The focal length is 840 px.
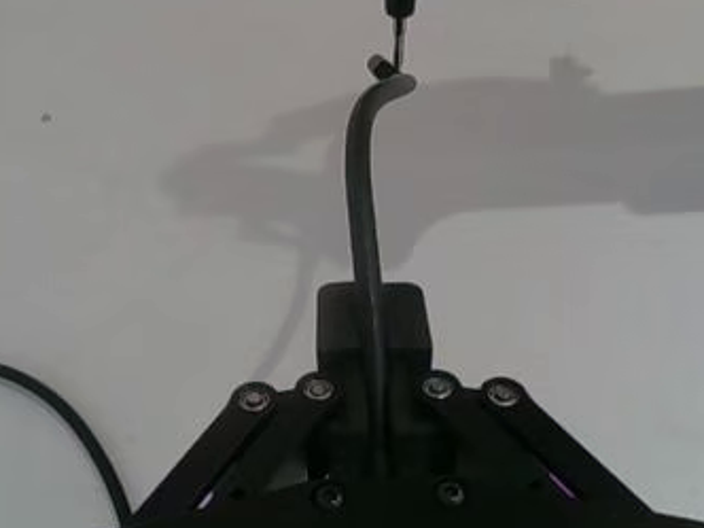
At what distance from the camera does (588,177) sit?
1.129 feet

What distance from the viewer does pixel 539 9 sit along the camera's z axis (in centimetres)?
41.4

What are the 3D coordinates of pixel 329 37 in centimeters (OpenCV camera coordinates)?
(-1.1, -11.5, 42.1)

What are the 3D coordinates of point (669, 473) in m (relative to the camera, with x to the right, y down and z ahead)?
(0.100, 0.067, 0.266)

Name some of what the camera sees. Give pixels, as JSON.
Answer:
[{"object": "cable", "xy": [363, 181]}]

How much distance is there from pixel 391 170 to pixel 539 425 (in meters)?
0.228

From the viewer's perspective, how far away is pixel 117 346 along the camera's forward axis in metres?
0.322

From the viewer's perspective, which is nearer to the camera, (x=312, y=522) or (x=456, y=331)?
(x=312, y=522)

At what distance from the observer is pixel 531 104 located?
373mm

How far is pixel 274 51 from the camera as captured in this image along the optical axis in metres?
0.420

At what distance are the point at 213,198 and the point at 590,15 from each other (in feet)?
0.670

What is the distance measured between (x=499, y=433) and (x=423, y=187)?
21.9 cm

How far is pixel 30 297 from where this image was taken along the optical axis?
1.122ft

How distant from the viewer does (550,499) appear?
112mm

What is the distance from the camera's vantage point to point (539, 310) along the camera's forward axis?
1.012 ft

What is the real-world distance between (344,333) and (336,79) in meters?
0.265

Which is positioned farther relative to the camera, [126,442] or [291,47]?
[291,47]
